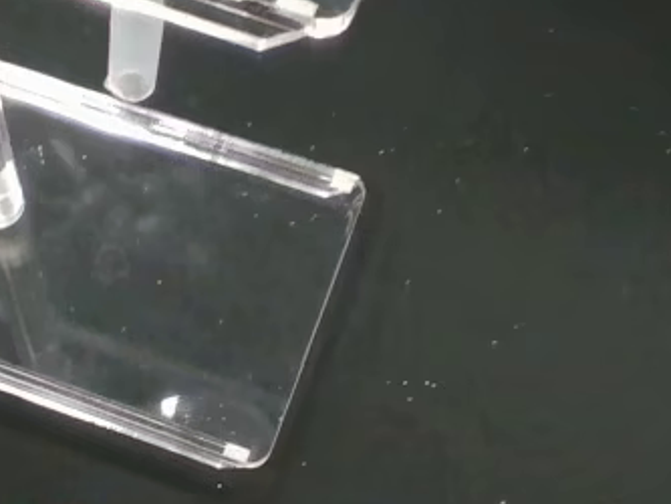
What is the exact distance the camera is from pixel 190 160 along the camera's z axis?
1.198 feet

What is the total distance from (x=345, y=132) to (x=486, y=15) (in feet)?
0.225

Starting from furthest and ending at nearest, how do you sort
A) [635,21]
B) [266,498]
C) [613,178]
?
1. [635,21]
2. [613,178]
3. [266,498]

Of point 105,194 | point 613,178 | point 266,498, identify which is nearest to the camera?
point 266,498

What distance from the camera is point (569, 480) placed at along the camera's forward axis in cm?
33.2

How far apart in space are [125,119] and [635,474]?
177mm

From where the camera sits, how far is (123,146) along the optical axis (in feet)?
1.200

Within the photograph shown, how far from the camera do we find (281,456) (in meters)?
0.326

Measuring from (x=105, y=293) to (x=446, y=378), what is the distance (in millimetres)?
97

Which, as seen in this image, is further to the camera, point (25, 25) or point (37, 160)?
point (25, 25)

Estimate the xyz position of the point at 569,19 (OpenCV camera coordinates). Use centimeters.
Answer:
(7.7, -7.7, 41.2)

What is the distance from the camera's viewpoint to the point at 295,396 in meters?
0.335

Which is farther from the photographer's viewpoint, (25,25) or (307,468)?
(25,25)

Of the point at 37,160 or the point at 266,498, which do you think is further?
the point at 37,160

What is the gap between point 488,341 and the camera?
0.349m

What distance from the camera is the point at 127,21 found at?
0.222m

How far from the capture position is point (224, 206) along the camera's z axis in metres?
0.359

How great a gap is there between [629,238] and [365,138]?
0.083 metres

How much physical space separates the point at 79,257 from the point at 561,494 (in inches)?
5.73

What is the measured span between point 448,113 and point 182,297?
106 millimetres

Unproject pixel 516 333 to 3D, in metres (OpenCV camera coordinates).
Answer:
(0.051, 0.023, 0.352)

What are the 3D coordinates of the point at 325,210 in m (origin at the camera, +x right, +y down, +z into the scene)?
(-0.003, -0.012, 0.362)

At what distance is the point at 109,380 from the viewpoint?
1.079 feet
